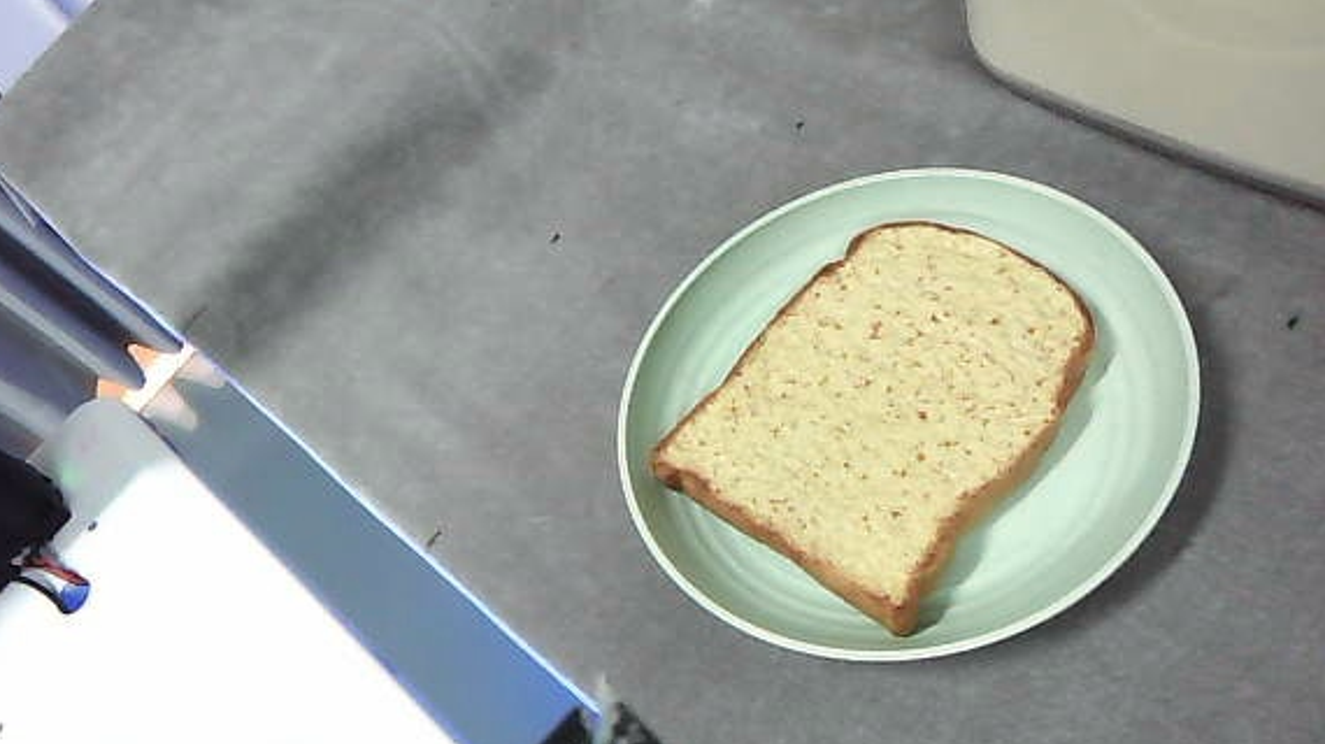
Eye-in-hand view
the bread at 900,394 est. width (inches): 4.3
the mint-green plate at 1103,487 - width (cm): 19.5
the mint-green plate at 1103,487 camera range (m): 0.352
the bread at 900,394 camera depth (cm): 37.3
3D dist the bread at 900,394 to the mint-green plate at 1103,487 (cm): 7.3
